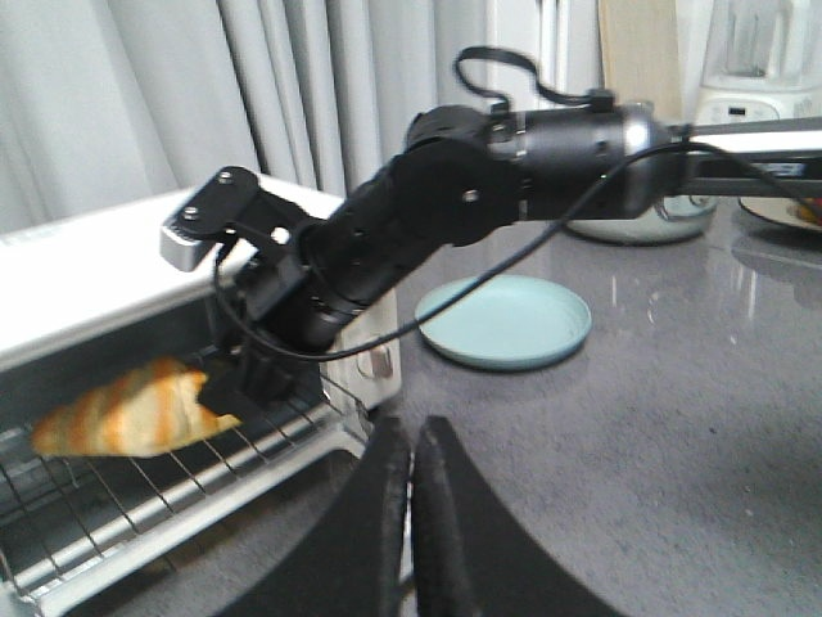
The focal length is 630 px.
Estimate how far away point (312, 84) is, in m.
0.771
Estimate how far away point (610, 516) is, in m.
0.477
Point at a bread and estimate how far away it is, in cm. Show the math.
Pixel: (147, 414)
Endpoints: (41, 454), (198, 391)
Span in pixels = √((198 − 41)² + (454 − 391)²) = 169 px
Actual span ≈ 11.0 cm
Distance from the camera = focal length × actual span / span in pixels = 630 × 11.0 / 169 = 41.0 cm
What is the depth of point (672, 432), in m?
0.561
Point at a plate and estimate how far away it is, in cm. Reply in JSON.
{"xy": [520, 321], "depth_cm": 74.9}
